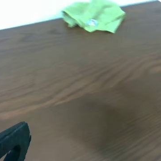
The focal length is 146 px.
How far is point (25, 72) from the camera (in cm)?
34.8
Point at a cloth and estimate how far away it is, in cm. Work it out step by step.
Position in the image: (94, 16)
Edge pixels: (62, 14), (123, 17)
Size in pixels = √((123 - 62)² + (17 - 14)²) = 61 px
Actual size ≈ 20.6 cm
Depth = focal length × actual size / size in pixels = 146 × 20.6 / 61 = 49.3 cm
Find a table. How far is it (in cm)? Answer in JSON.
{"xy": [135, 80], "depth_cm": 32.8}
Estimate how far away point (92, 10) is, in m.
0.449
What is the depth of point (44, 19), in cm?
50.5
